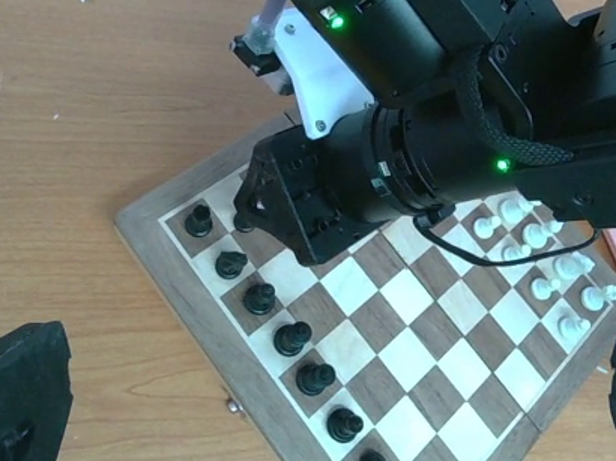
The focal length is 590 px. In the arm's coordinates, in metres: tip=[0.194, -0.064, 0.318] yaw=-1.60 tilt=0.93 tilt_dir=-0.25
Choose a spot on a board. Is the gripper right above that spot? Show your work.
Board: pixel (454, 362)
Spot straight below the gripper: (197, 419)
Gap right in the image ~ 0.165 m
Gap up in the image ~ 0.038 m
Image right, in the arm's axes = (cos(yaw), sin(yaw)) = (cos(-1.60), sin(-1.60)) = (-0.029, -1.000)
Image up, in the arm's axes = (-sin(yaw), cos(yaw)) = (1.000, -0.029)
Move = gap right * image right + gap up * image up = 0.165 * (-0.029, -1.000) + 0.038 * (1.000, -0.029) = (0.033, -0.166) m
Target = tip + move = (0.194, -0.064) + (0.033, -0.166) = (0.227, -0.230) m
Distance to move = sqrt(0.033**2 + (-0.166)**2) = 0.169 m
Lined up (within 0.02 m)? 0.169 >= 0.02, so no
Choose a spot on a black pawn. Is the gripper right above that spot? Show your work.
Black pawn: pixel (290, 338)
Spot straight below the gripper: (197, 419)
Gap right in the image ~ 0.046 m
Gap up in the image ~ 0.043 m
Image right, in the arm's axes = (cos(yaw), sin(yaw)) = (cos(-1.60), sin(-1.60)) = (-0.029, -1.000)
Image up, in the arm's axes = (-sin(yaw), cos(yaw)) = (1.000, -0.029)
Move = gap right * image right + gap up * image up = 0.046 * (-0.029, -1.000) + 0.043 * (1.000, -0.029) = (0.042, -0.047) m
Target = tip + move = (0.194, -0.064) + (0.042, -0.047) = (0.236, -0.111) m
Distance to move = sqrt(0.042**2 + (-0.047)**2) = 0.063 m
Lined up (within 0.02 m)? 0.063 >= 0.02, so no
